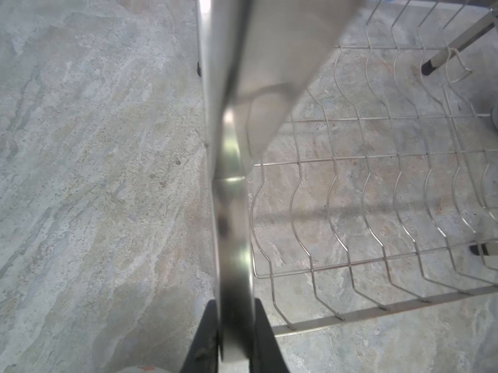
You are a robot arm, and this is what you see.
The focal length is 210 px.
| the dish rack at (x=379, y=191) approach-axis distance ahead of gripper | 15.9 centimetres. |
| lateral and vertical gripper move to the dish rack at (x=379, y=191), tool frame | 17.8 centimetres right, 2.4 centimetres down. |
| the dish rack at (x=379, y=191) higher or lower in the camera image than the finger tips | Higher. |
